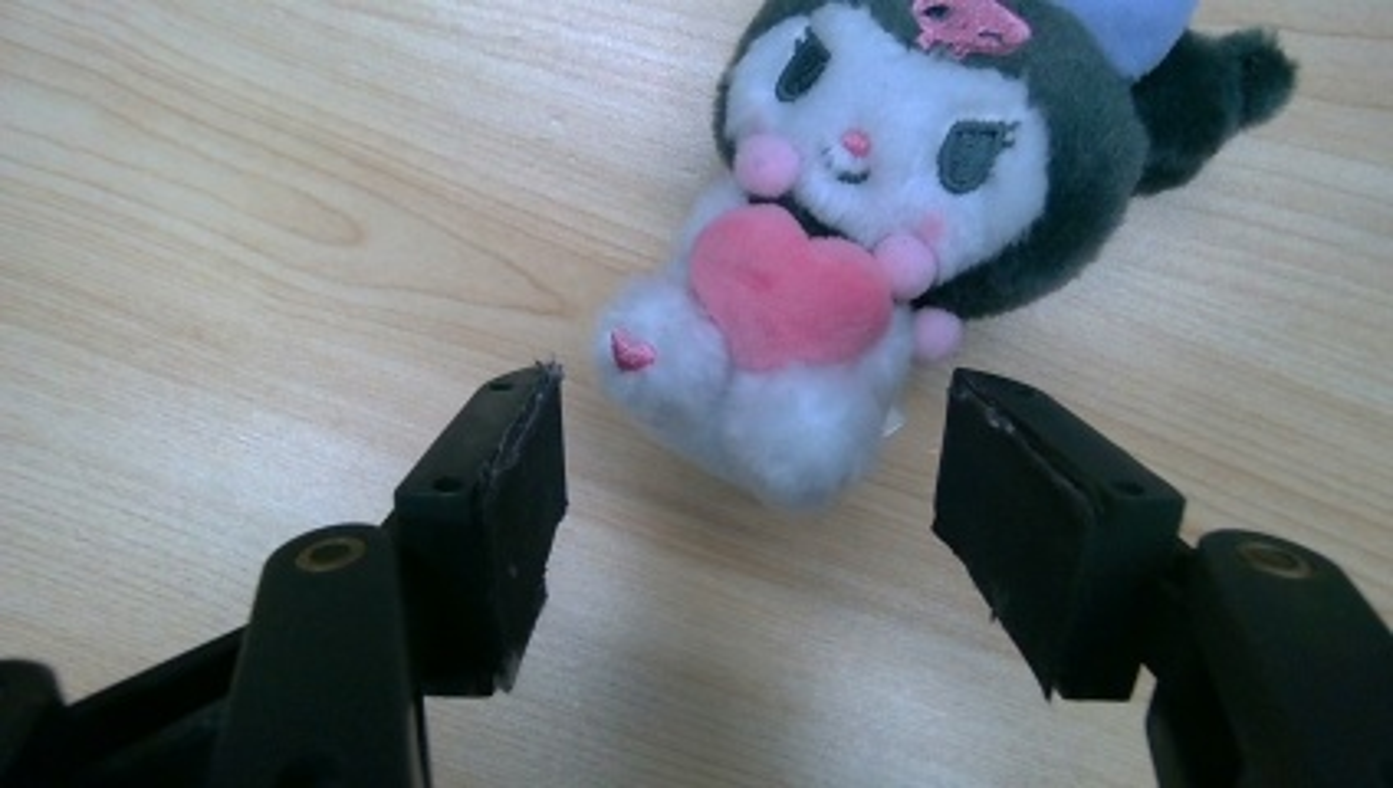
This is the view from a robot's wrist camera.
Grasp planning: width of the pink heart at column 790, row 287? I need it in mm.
Close to 24 mm.
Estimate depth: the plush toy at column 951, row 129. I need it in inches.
The camera is 4.3 in from the plush toy at column 951, row 129.
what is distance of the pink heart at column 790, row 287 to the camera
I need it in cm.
Close to 10.7 cm.
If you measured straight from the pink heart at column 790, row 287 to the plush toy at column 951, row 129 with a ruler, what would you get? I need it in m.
Roughly 0.036 m in a straight line.
